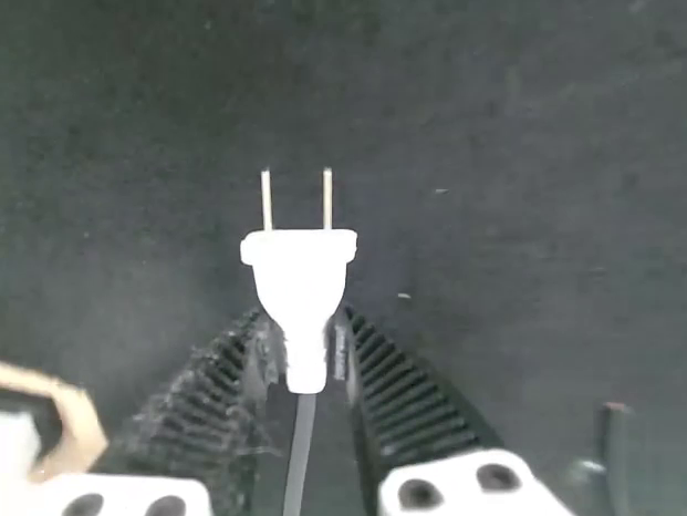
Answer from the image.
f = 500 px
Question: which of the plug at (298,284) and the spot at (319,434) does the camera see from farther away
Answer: the spot at (319,434)

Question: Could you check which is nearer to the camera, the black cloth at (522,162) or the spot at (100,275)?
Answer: the spot at (100,275)

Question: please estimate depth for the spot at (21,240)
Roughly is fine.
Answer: 5 inches

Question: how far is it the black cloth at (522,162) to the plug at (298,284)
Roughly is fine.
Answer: 3 inches

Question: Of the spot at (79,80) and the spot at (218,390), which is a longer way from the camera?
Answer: the spot at (79,80)

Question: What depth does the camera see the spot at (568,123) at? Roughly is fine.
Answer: 6 inches

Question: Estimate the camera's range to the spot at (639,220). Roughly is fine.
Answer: 7 inches

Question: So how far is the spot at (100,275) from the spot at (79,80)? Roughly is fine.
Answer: 2 inches

